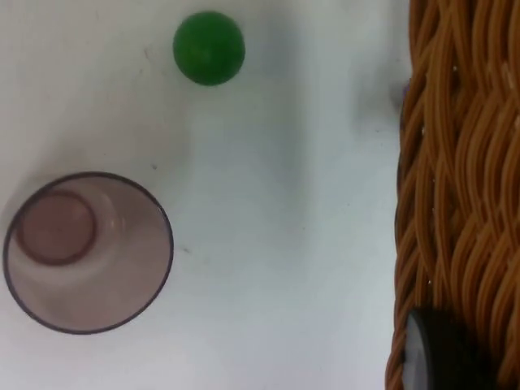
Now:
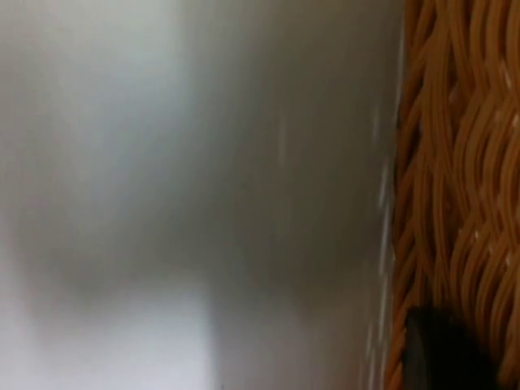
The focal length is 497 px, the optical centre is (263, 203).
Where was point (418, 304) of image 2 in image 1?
on the gripper
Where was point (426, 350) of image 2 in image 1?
on the gripper
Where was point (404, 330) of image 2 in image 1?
on the gripper
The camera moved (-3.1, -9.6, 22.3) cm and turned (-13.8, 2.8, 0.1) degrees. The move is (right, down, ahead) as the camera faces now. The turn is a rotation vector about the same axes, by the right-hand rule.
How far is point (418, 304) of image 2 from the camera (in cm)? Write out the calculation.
Match in image 1: it moves with the camera, so can't triangulate
Depth by eye ≈ 13.0 cm
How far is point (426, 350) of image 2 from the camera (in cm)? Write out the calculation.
Match in image 1: it moves with the camera, so can't triangulate
Depth by eye ≈ 11.4 cm
